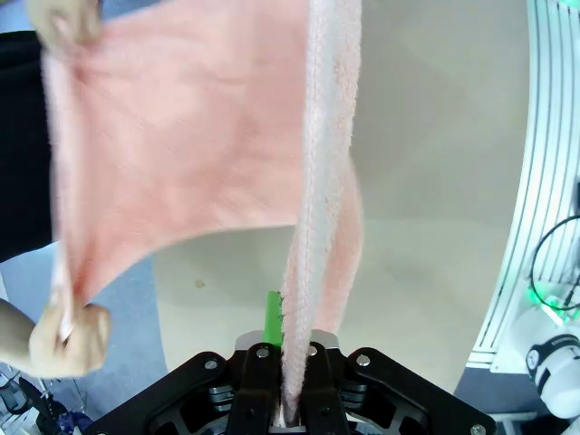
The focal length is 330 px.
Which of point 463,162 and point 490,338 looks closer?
point 463,162

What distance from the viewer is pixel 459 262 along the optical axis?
0.452 m

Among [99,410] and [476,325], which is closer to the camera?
[476,325]

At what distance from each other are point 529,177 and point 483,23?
1.033 feet

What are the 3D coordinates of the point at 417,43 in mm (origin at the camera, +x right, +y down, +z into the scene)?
(178, -248, 386)

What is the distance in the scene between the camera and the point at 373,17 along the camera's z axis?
390mm

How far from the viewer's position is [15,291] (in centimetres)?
223.2

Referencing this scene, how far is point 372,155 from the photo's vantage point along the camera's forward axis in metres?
0.445

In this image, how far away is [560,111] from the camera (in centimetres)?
45.7

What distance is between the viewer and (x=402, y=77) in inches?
15.94

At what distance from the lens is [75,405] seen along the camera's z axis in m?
2.426

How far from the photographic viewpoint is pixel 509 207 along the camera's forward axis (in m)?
0.411

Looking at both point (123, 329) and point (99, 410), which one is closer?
point (123, 329)

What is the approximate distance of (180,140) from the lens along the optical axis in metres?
0.416

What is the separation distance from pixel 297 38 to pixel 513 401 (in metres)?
2.245

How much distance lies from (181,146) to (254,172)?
0.348 ft

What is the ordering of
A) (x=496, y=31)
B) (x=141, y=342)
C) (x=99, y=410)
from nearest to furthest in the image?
(x=496, y=31) < (x=141, y=342) < (x=99, y=410)

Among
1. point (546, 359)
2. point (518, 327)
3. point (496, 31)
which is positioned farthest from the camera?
point (518, 327)

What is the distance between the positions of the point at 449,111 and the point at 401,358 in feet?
1.339

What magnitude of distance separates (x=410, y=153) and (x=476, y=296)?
0.252m

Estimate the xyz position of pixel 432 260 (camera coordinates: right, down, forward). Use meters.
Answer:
(0.216, 0.057, 0.461)

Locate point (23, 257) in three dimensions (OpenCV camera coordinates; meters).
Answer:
(-2.187, 0.287, 2.065)

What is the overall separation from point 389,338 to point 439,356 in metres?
0.102
